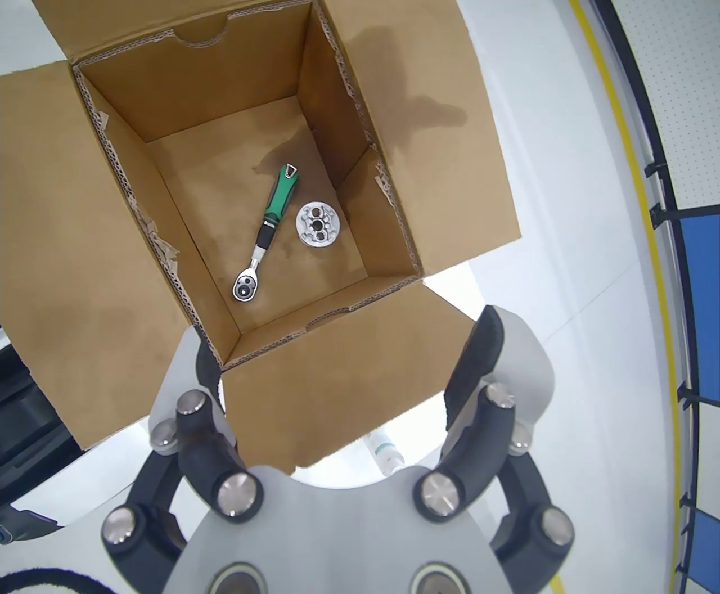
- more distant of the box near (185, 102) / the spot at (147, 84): the box near (185, 102)
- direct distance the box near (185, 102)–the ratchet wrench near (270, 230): 179mm
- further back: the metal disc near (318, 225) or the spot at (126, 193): the metal disc near (318, 225)
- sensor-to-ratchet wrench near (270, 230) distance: 380mm
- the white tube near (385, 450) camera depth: 408mm
